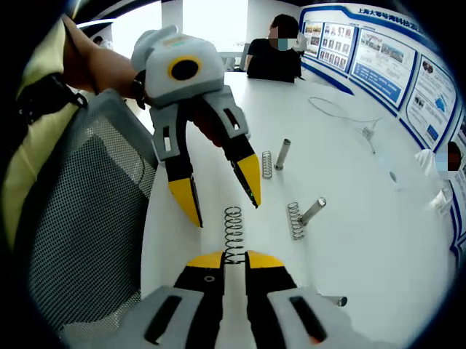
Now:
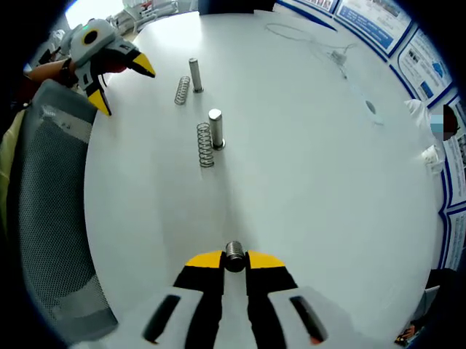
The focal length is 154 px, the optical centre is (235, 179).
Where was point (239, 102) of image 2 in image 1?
[312, 184]
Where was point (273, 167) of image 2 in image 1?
[339, 238]
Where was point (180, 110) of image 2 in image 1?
[266, 184]
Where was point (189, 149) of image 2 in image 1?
[281, 223]
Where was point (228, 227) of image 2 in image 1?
[312, 286]
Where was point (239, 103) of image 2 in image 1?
[312, 185]
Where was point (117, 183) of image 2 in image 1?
[201, 244]
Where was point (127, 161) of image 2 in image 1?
[214, 224]
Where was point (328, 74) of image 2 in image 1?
[363, 152]
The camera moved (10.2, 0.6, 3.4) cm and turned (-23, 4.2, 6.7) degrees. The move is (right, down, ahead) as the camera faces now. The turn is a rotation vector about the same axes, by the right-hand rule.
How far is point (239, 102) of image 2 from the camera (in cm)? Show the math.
Match in image 1: (312, 184)
Lens distortion: too large to triangulate
Depth by eye ≈ 19.3 cm
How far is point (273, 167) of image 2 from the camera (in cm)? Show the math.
Match in image 1: (339, 238)
Lens distortion: too large to triangulate
Depth by eye ≈ 17.2 cm
